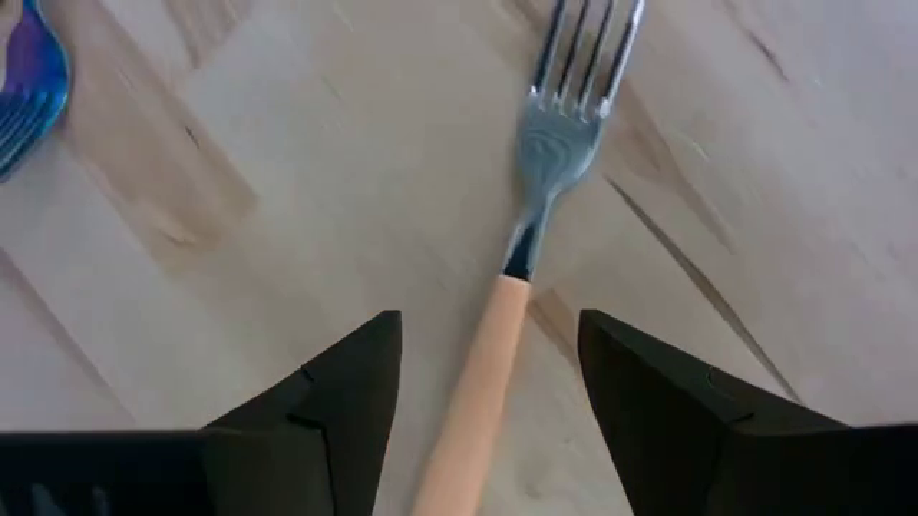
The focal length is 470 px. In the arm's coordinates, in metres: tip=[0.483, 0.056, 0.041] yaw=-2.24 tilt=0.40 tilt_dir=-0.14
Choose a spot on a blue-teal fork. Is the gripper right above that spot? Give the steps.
Blue-teal fork: pixel (36, 85)
Where the gripper would land: (516, 314)
Offset right in the picture ≈ -0.166 m
Offset up in the picture ≈ 0.078 m
Picture right, in the arm's axes = (cos(yaw), sin(yaw)) = (cos(-2.24), sin(-2.24)) = (-0.620, -0.784)
Picture up, in the arm's axes = (-sin(yaw), cos(yaw)) = (0.784, -0.620)
Move = offset right × picture right + offset up × picture up = -0.166 × (-0.620, -0.784) + 0.078 × (0.784, -0.620) = (0.164, 0.082) m
Goal = tip + move = (0.483, 0.056) + (0.164, 0.082) = (0.647, 0.138) m
Distance to move = √(0.164² + 0.082²) = 0.183 m
Lined up (within 0.02 m)? 0.183 ≥ 0.02, so no
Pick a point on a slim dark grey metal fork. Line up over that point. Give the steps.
Slim dark grey metal fork: pixel (562, 123)
Where the gripper would land: (516, 314)
Offset right in the picture ≈ 0.014 m
Offset up in the picture ≈ 0.058 m
Picture right, in the arm's axes = (cos(yaw), sin(yaw)) = (cos(-2.24), sin(-2.24)) = (-0.620, -0.784)
Picture up, in the arm's axes = (-sin(yaw), cos(yaw)) = (0.784, -0.620)
Move = offset right × picture right + offset up × picture up = 0.014 × (-0.620, -0.784) + 0.058 × (0.784, -0.620) = (0.037, -0.047) m
Goal = tip + move = (0.483, 0.056) + (0.037, -0.047) = (0.520, 0.009) m
Distance to move = √(0.037² + (-0.047)²) = 0.060 m
Lined up already (within 0.02 m)? 0.060 ≥ 0.02, so no
